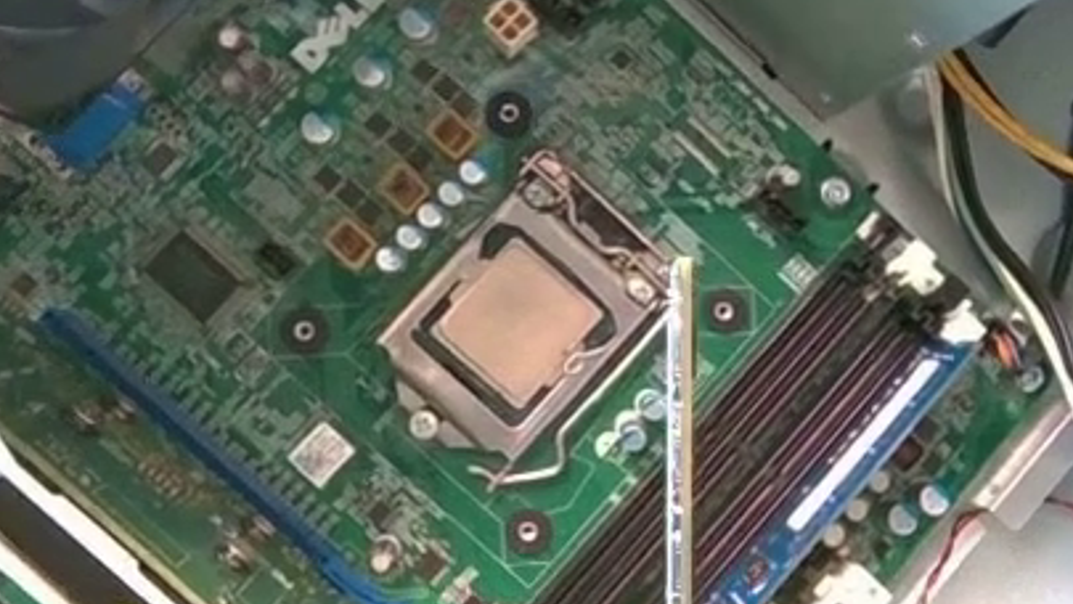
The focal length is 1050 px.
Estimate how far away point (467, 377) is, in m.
0.26
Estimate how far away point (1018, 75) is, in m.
0.30
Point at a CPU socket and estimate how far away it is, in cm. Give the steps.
Position in the image: (517, 335)
Edge pixels: (444, 418), (616, 217)
Size in pixels = √((616 - 444)² + (418 - 217)²) = 265 px
True size ≈ 6.7 cm
Depth = focal length · true size / size in pixels = 1050 · 6.7 / 265 = 26.5 cm
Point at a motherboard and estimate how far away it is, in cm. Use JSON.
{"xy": [223, 417], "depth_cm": 26.0}
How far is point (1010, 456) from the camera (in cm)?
29.3
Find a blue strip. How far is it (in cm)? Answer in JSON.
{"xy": [64, 324], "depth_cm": 24.6}
